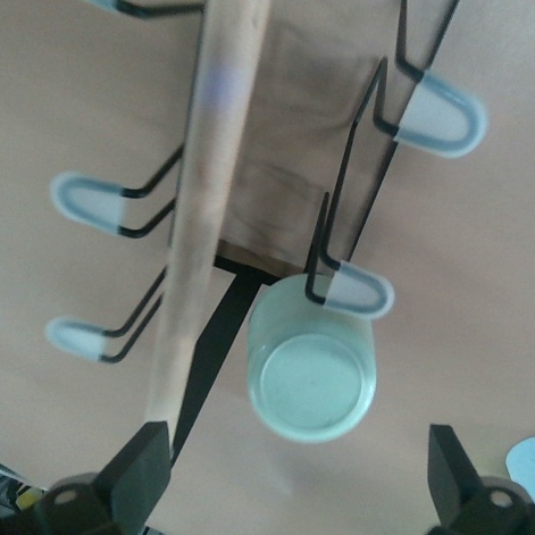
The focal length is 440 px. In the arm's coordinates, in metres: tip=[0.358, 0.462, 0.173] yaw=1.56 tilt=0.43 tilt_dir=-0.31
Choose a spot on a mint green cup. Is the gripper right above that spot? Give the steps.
Mint green cup: pixel (310, 375)
Where the gripper would land: (320, 360)
Offset right in the picture ≈ -0.005 m
Offset up in the picture ≈ -0.008 m
Picture right, in the arm's axes = (cos(yaw), sin(yaw)) = (cos(1.56), sin(1.56)) = (0.011, 1.000)
Picture up, in the arm's axes = (-sin(yaw), cos(yaw)) = (-1.000, 0.011)
Move = offset right × picture right + offset up × picture up = -0.005 × (0.011, 1.000) + (-0.008) × (-1.000, 0.011) = (0.008, -0.005) m
Target = tip + move = (0.358, 0.462) + (0.008, -0.005) = (0.366, 0.457) m
Length of the move = √(0.008² + (-0.005)²) = 0.009 m
Lined up (within 0.02 m)? 0.009 < 0.02, so yes
